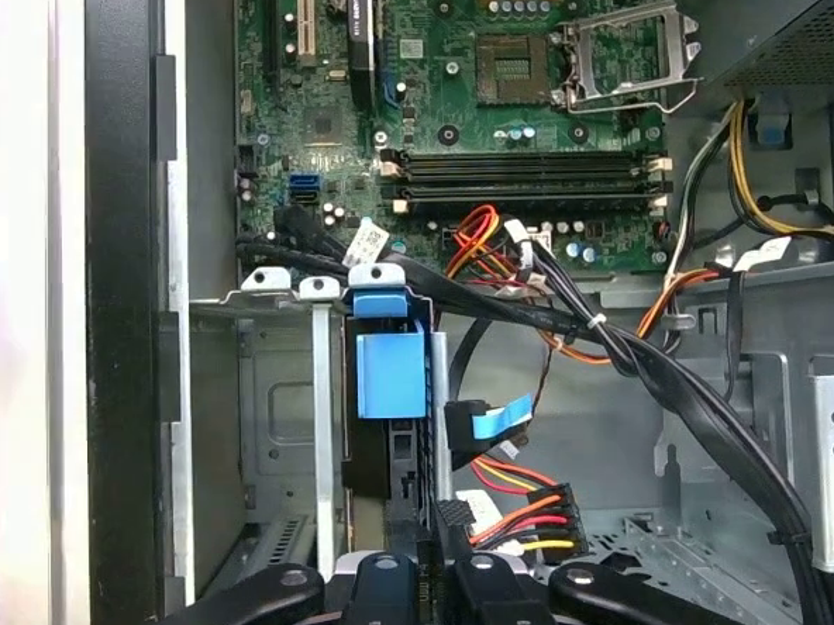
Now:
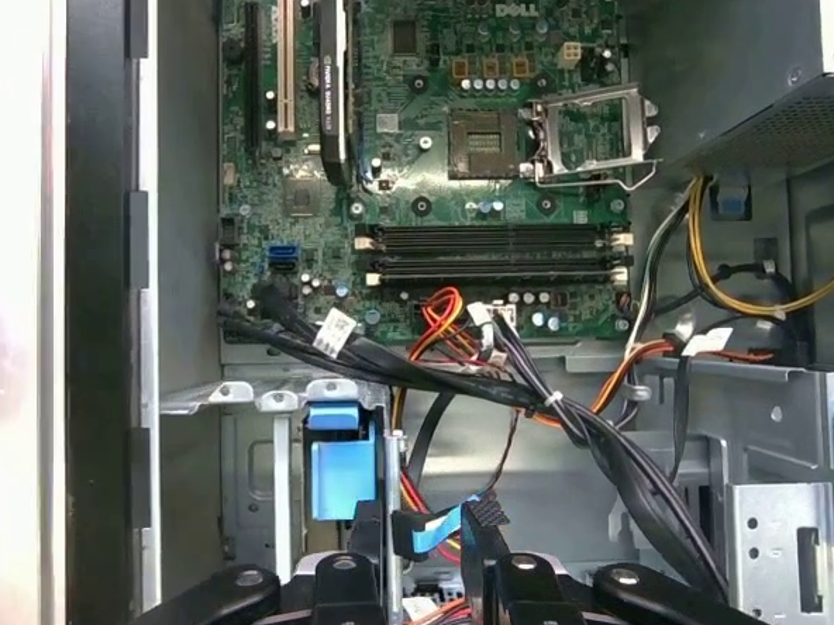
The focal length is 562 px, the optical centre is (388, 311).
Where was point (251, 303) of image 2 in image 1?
[271, 234]
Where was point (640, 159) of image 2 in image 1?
[679, 79]
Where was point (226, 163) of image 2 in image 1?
[242, 91]
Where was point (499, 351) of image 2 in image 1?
[537, 273]
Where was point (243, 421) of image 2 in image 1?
[262, 362]
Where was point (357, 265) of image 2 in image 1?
[382, 194]
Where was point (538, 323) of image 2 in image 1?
[573, 254]
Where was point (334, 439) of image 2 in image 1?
[380, 331]
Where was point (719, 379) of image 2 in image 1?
[778, 290]
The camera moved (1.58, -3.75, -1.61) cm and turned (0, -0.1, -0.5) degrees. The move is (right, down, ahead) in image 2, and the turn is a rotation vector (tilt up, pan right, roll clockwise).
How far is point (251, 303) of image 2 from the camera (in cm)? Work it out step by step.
In image 1: (271, 234)
Lens distortion: small
Corrected for the turn = (271, 234) rotated by (0, 0.1, 0.5) degrees = (273, 233)
Shift in y = 233 - 303 = -70 px
Pixels from centre = 233 - 311 = -78 px
Depth = (focal length * move down - pixels from centre * move ahead) / shift = (562 * (-3.75) - (-78) * (-1.61)) / (-70) = (-2107.5 - 125.58) / (-70) = -2233.08 / (-70) = 31.9 cm
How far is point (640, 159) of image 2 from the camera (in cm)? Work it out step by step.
In image 1: (679, 79)
Lens distortion: small
Corrected for the turn = (679, 79) rotated by (0, 0.1, 0.5) degrees = (682, 81)
Shift in y = 81 - 159 = -78 px
Pixels from centre = 81 - 311 = -230 px
Depth = (focal length * move down - pixels from centre * move ahead) / shift = (562 * (-3.75) - (-230) * (-1.61)) / (-78) = (-2107.5 - 370.3) / (-78) = -2477.8 / (-78) = 31.8 cm
